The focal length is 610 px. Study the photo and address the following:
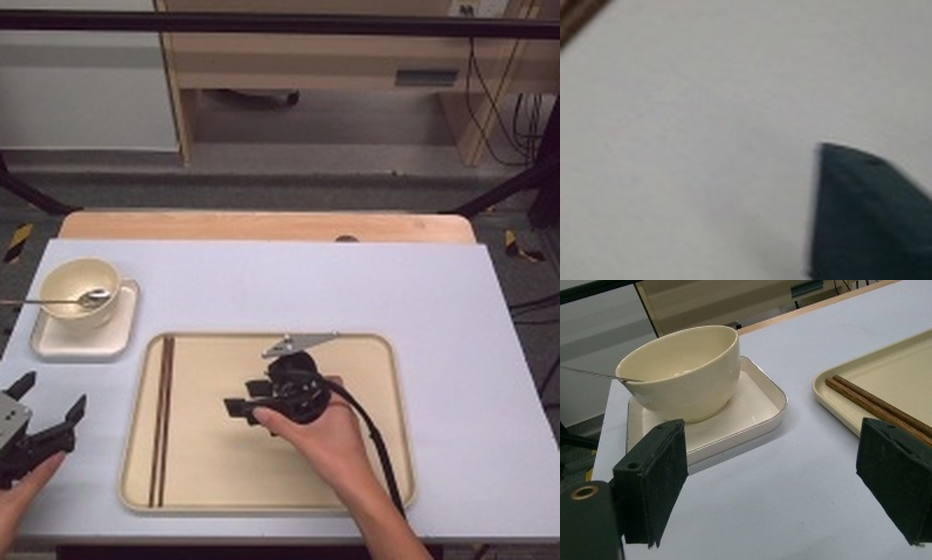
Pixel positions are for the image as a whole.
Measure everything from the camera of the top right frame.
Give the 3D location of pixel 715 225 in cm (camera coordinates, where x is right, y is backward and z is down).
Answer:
(-0.8, -15.8, 2.2)

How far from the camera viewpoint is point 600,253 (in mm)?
160

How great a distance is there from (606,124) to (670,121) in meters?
0.021

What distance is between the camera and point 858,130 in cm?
16.3

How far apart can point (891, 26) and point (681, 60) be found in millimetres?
60

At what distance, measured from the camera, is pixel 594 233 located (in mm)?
164

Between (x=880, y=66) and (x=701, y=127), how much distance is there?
0.165 feet

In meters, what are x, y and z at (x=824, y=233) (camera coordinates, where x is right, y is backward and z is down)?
(0.012, -0.100, 0.015)

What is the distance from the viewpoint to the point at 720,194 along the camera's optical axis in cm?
16.2

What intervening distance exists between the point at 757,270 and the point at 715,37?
0.075 meters

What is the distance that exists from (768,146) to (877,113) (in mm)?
29

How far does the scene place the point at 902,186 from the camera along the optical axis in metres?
0.090

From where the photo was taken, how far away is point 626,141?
0.177 meters

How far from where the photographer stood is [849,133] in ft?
0.537

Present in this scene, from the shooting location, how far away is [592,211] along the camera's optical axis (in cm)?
16.7

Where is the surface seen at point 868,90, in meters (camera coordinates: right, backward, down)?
(0.031, -0.169, -0.013)

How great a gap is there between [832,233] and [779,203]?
61 millimetres

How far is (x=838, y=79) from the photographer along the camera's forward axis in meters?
0.172
